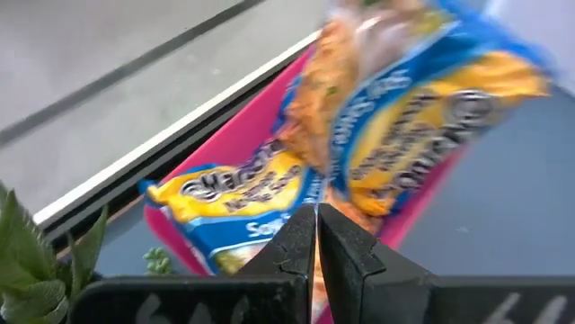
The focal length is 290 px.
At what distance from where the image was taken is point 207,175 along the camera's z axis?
0.176m

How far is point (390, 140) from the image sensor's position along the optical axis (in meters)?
0.149

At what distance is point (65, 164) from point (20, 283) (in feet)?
4.373

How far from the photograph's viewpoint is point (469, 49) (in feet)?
0.418

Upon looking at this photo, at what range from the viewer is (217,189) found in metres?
0.171

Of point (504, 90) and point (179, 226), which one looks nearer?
point (504, 90)

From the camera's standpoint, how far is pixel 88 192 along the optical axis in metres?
0.222

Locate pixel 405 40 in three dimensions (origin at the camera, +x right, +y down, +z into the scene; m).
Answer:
(0.054, -0.058, 0.134)

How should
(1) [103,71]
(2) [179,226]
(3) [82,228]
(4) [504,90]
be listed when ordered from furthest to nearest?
(1) [103,71] > (3) [82,228] > (2) [179,226] > (4) [504,90]

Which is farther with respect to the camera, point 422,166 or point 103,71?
point 103,71

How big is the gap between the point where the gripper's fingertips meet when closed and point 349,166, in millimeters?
60

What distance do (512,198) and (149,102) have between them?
136.8 cm

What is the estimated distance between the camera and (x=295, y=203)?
169 millimetres

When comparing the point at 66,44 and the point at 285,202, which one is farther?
the point at 66,44

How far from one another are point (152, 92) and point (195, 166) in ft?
4.286

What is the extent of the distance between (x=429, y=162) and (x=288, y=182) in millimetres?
79

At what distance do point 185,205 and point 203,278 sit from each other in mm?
127

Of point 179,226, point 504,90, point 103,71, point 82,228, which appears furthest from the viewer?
point 103,71

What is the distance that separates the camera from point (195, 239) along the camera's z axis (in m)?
0.145

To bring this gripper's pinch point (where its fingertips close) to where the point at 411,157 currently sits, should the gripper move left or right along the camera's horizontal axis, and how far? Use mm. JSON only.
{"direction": "right", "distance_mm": 52}

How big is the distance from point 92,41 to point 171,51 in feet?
1.372

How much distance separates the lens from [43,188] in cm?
114.0

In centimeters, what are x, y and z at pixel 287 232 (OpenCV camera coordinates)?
(-0.1, 1.9, 8.0)

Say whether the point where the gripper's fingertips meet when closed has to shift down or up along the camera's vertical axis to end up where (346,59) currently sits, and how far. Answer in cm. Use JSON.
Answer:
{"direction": "up", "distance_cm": 7.2}

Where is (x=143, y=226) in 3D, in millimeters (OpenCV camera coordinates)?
(-115, 48, 226)

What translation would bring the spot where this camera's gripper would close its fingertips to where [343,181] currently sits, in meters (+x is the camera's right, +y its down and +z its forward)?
(0.021, -0.009, 0.058)

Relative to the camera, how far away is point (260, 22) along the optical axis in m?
1.474
